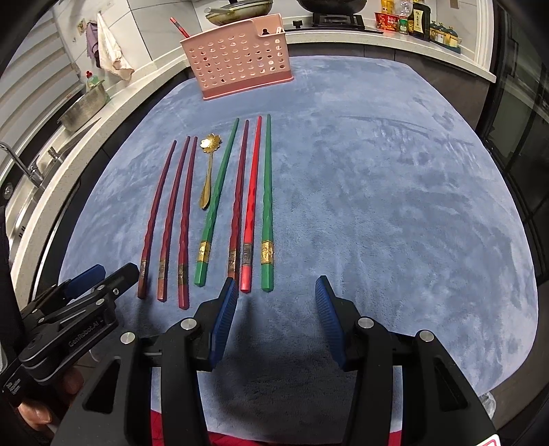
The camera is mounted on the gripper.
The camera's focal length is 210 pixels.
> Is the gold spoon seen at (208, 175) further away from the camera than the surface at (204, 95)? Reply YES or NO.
NO
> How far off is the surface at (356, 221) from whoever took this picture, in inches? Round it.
7 inches from the camera.
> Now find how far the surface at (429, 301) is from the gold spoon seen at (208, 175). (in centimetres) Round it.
It's about 25 centimetres.
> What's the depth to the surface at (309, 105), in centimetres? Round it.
Its depth is about 27 centimetres.
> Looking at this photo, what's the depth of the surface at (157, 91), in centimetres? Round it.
50 centimetres from the camera.
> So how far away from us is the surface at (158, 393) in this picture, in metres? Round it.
The camera is 0.12 metres from the surface at (158, 393).
